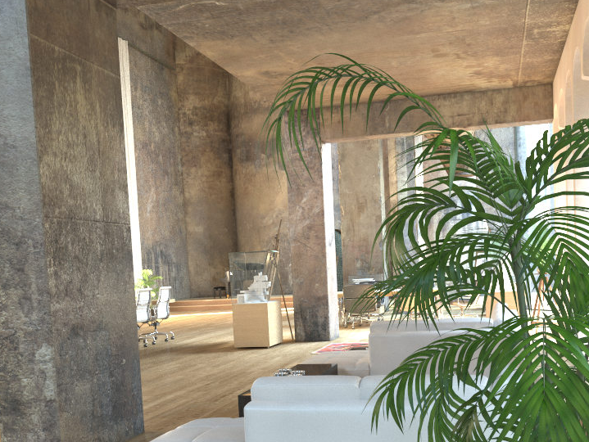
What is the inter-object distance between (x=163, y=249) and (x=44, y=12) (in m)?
21.0

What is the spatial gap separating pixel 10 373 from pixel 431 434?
3379 mm

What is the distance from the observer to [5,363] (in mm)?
4657

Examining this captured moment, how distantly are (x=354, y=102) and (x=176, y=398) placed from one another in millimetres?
6421

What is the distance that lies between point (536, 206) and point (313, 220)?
31453 millimetres

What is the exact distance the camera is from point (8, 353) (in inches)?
183

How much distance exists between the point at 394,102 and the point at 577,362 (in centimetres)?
1050

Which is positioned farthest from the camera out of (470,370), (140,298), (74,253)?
(140,298)

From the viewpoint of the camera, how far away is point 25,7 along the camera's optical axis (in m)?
4.71

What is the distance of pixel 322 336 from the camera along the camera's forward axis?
1194 centimetres

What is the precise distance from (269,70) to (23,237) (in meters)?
5.78

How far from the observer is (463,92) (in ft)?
37.7

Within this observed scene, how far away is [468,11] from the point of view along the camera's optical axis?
312 inches

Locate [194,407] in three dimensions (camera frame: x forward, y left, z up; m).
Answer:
(6.53, 0.93, -1.72)

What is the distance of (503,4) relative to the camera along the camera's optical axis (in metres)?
7.74

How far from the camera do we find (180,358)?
10.5 metres

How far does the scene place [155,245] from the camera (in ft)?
81.9

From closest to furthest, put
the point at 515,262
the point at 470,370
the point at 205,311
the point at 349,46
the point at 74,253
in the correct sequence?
1. the point at 515,262
2. the point at 74,253
3. the point at 470,370
4. the point at 349,46
5. the point at 205,311

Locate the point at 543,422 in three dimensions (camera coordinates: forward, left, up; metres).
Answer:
(1.55, -0.56, -0.45)

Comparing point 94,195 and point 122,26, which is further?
point 122,26

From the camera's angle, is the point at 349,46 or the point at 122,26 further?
the point at 122,26

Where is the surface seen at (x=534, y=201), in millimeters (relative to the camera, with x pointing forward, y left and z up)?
(2072, -689, 55)
